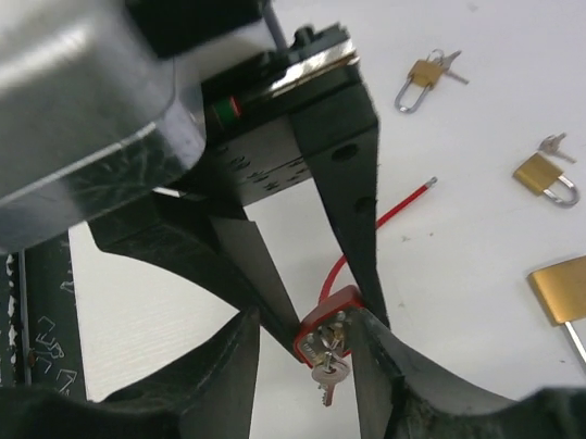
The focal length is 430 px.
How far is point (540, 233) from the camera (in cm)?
37.1
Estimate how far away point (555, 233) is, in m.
0.372
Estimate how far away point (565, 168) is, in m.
0.409
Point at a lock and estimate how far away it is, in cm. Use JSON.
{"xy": [538, 173], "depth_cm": 38.9}
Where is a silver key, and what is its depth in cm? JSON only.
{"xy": [548, 147], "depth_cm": 41.6}
